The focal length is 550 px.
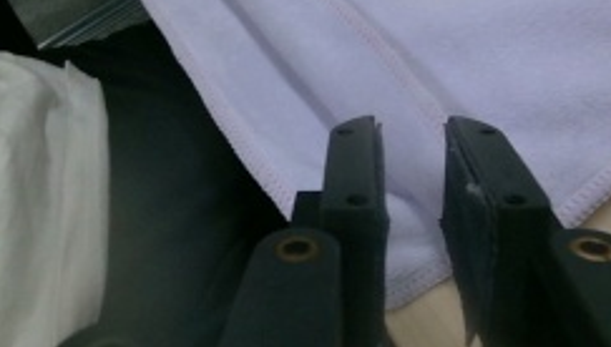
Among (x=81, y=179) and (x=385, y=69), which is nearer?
(x=385, y=69)

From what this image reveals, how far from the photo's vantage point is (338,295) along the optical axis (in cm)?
6.2

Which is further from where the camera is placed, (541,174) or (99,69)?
(99,69)

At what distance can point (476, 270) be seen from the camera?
0.271 ft

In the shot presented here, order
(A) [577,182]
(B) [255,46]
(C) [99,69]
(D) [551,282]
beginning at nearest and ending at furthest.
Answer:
(D) [551,282] → (A) [577,182] → (B) [255,46] → (C) [99,69]

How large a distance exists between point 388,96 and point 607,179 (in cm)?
7.1

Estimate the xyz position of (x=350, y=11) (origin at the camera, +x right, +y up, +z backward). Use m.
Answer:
(0.017, 0.060, -0.199)

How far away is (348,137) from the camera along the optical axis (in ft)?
0.328

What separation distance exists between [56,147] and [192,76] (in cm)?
11.1

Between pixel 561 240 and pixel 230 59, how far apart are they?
0.171 meters

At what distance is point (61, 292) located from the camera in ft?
0.795

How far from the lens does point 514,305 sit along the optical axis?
7.6 cm

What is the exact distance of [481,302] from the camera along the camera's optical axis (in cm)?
8.0

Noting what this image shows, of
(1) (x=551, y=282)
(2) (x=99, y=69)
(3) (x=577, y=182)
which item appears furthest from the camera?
(2) (x=99, y=69)

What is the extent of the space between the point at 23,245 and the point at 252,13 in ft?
0.464

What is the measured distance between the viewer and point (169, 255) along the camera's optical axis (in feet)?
0.878

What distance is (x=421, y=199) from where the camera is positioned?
163 millimetres

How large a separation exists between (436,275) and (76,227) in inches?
6.90

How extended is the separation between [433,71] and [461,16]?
0.027 m

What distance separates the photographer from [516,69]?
0.176 meters

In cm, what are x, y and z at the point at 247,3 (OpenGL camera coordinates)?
(-2.3, 6.9, -21.9)

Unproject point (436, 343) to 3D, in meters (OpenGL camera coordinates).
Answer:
(0.038, -0.049, -0.159)

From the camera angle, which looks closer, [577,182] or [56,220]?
[577,182]
